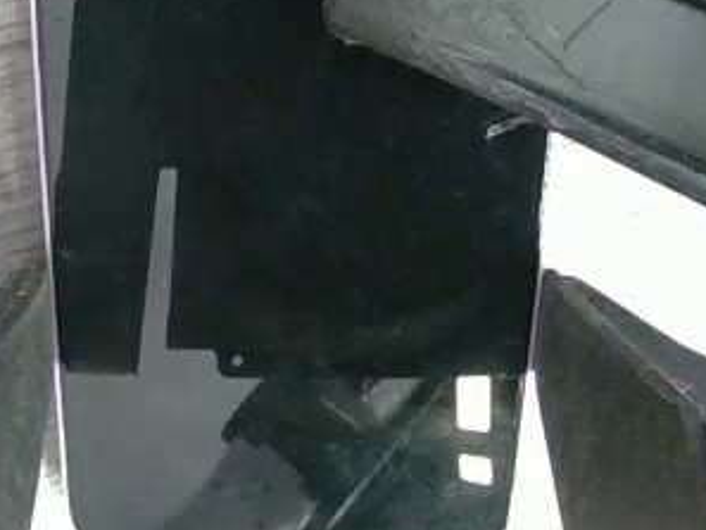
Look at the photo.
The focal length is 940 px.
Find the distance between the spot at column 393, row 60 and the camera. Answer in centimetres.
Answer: Its depth is about 13.4 cm.
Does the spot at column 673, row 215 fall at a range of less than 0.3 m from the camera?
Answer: yes
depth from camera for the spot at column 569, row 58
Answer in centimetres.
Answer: Somewhere near 12.1 cm.
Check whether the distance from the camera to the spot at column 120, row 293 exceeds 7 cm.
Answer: yes
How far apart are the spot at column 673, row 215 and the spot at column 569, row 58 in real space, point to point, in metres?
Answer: About 0.125 m, straight-line.
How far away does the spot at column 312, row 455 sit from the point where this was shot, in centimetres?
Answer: 15.7 cm.
